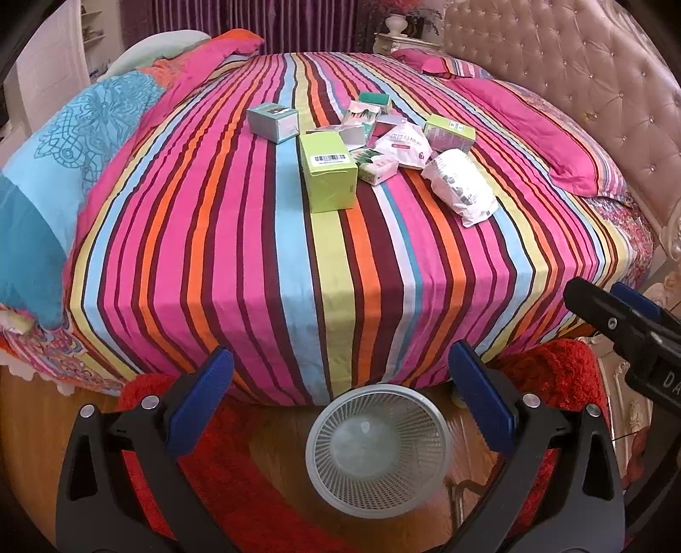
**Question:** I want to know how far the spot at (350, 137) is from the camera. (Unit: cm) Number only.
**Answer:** 30.7

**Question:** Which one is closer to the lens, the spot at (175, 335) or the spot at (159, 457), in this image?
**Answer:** spot at (159, 457)

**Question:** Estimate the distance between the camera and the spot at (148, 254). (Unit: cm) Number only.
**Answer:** 23.9

